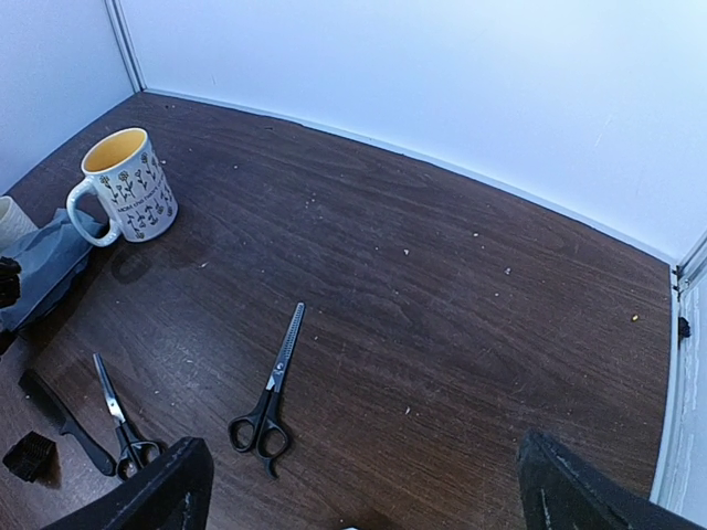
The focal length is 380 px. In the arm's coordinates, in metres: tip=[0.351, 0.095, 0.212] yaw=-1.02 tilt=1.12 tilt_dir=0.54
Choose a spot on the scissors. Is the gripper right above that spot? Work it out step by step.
Scissors: at (251, 430)
Spot straight below the gripper: (363, 506)
Error right in the picture ~ -0.093 m
Error up in the picture ~ 0.061 m
Picture right, in the arm's axes = (cos(yaw), sin(yaw)) = (cos(-1.02), sin(-1.02)) = (0.523, -0.852)
Picture up, in the arm's axes = (-sin(yaw), cos(yaw)) = (0.852, 0.523)
Move = error right * picture right + error up * picture up = -0.093 * (0.523, -0.852) + 0.061 * (0.852, 0.523) = (0.003, 0.111) m
New position = tip + move = (0.351, 0.095) + (0.003, 0.111) = (0.354, 0.206) m
Length of the move = sqrt(0.003**2 + 0.111**2) = 0.111 m
Lined up (within 0.02 m)? 0.111 >= 0.02, so no
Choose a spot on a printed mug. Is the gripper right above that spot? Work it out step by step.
Printed mug: at (122, 166)
Spot straight below the gripper: (363, 506)
Error right in the picture ~ -0.250 m
Error up in the picture ~ 0.278 m
Picture right, in the arm's axes = (cos(yaw), sin(yaw)) = (cos(-1.02), sin(-1.02)) = (0.523, -0.852)
Picture up, in the arm's axes = (-sin(yaw), cos(yaw)) = (0.852, 0.523)
Move = error right * picture right + error up * picture up = -0.250 * (0.523, -0.852) + 0.278 * (0.852, 0.523) = (0.106, 0.358) m
New position = tip + move = (0.351, 0.095) + (0.106, 0.358) = (0.457, 0.453) m
Length of the move = sqrt(0.106**2 + 0.358**2) = 0.373 m
Lined up (within 0.02 m)? 0.373 >= 0.02, so no
